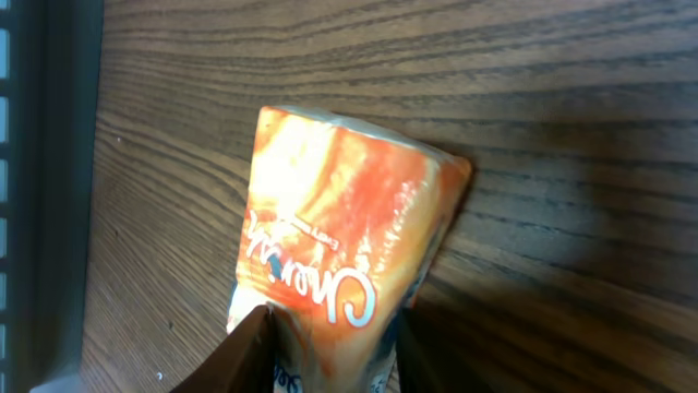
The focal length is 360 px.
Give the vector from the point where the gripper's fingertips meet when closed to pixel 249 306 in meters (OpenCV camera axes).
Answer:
(-0.026, -0.005, 0.002)

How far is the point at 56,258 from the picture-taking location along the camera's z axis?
0.808ft

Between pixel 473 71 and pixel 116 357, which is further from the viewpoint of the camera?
pixel 116 357

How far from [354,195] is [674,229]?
0.200 feet

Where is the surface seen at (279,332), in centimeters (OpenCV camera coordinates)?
(-1.7, 3.5, 9.0)

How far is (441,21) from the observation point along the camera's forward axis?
92mm

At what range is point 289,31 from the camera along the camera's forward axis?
0.13 metres

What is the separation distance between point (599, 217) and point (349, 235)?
0.05 m

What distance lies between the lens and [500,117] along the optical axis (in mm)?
84

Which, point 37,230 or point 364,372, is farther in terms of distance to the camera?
point 37,230

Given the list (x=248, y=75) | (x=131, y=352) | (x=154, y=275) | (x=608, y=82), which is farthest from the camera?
(x=131, y=352)

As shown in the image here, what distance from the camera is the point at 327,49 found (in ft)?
0.38

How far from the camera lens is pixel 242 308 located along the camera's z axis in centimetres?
9.8

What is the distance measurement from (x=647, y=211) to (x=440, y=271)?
1.80 inches

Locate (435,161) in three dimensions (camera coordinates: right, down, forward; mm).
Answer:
(18, -7, 70)

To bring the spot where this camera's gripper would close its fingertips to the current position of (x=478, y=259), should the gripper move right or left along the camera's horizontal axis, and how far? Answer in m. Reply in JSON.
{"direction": "right", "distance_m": 0.033}

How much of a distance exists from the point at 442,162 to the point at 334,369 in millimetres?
53

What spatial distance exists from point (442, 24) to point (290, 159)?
5.3 centimetres

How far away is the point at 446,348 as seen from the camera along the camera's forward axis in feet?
0.23

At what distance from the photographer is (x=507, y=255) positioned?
0.275 ft

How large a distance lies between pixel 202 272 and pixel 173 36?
118 millimetres

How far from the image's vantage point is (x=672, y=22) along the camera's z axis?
0.07m

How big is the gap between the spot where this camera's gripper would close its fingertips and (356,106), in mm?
64

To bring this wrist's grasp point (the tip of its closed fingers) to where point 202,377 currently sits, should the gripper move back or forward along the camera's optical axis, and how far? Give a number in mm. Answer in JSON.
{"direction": "back", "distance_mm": 35}

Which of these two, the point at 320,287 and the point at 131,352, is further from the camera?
the point at 131,352

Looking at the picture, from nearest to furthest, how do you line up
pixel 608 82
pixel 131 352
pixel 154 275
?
pixel 608 82, pixel 154 275, pixel 131 352

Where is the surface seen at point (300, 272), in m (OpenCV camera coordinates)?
(-0.011, 0.019, 0.085)
